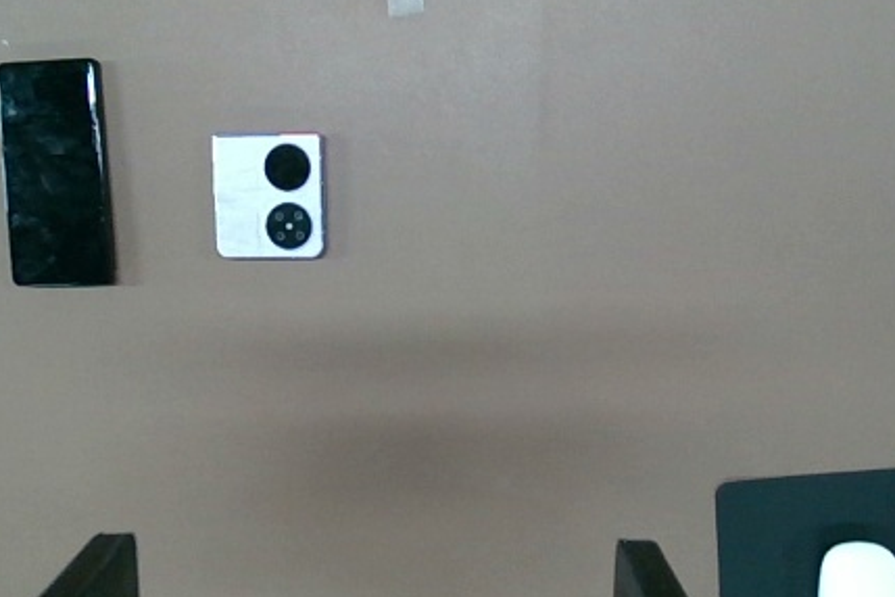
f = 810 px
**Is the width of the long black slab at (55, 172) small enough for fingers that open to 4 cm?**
No

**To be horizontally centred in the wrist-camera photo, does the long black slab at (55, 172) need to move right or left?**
right

